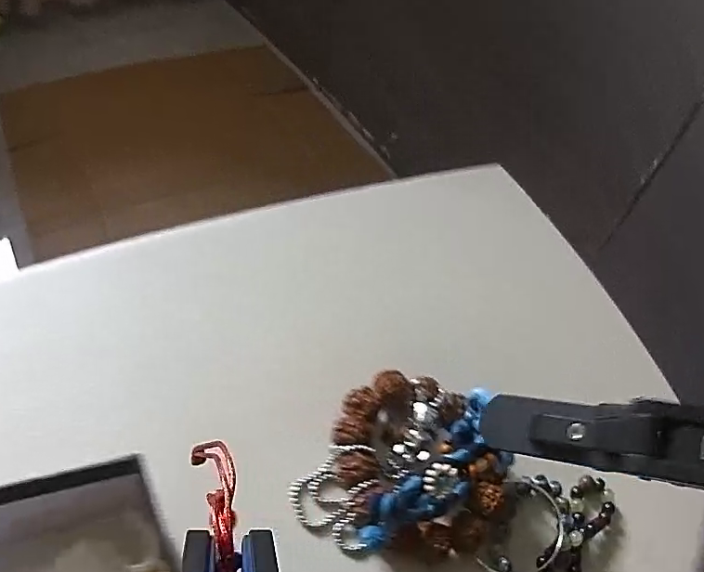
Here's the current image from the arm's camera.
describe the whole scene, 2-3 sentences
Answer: A light-colored table with a rounded edge fills most of the view, with a tangle of brown beads, blue cord, silver chain and dark beaded bracelets near the bottom. A gripper at the bottom edge has a red cord at its tips, next to a dark-rimmed open box, and another black arm or tool reaches in from the right. Beyond the table there's a brown sheet on the floor and a dark panel or wall.
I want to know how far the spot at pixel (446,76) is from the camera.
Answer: 94.7 centimeters
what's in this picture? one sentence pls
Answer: A pale tabletop with a pile of beaded jewelry and cords on it, a red cord held at a gripper's tips, and part of an open box at the lower left.
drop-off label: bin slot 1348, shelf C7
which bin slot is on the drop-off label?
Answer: The label says bin slot 1348.
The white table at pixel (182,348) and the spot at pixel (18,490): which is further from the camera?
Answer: the white table at pixel (182,348)
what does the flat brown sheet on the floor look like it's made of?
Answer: It looks like cardboard.
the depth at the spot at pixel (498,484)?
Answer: 25.9 centimeters
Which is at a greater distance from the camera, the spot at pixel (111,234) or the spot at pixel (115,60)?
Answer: the spot at pixel (115,60)
